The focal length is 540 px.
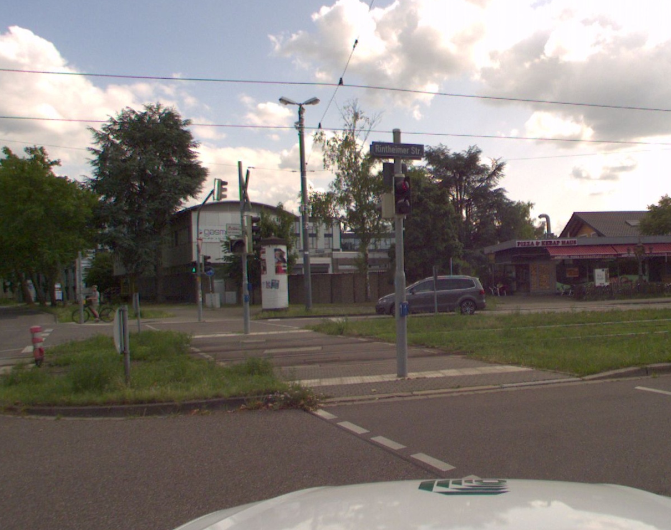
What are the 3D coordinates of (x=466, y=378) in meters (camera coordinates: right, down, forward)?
(1.90, 1.61, 7.46)

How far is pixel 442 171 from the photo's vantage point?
69225 mm

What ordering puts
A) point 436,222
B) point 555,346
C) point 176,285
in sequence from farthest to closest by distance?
1. point 176,285
2. point 436,222
3. point 555,346

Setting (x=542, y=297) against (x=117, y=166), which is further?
(x=117, y=166)

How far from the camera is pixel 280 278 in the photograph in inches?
1248

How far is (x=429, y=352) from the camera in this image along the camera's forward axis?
1070 cm

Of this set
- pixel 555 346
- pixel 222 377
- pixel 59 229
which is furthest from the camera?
pixel 59 229

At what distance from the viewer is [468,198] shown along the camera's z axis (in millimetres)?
63747

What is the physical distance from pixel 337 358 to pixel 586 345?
4.90 metres

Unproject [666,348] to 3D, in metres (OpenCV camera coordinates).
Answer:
(5.78, 1.45, 8.40)

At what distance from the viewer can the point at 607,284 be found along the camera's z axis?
3054cm

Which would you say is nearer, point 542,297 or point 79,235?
point 542,297

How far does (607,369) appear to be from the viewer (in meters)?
7.12

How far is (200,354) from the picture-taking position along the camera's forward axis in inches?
509

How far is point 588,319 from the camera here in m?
15.6

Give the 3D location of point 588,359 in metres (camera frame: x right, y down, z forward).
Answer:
(3.96, 1.47, 7.77)

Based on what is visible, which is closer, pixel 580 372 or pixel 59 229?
pixel 580 372

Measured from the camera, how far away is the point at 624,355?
308 inches

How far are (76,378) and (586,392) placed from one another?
7.78 metres

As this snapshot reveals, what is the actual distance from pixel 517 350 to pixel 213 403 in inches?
217

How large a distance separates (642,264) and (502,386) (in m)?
35.9

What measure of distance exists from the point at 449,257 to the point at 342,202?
28.4 ft

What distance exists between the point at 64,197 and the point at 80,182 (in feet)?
11.6
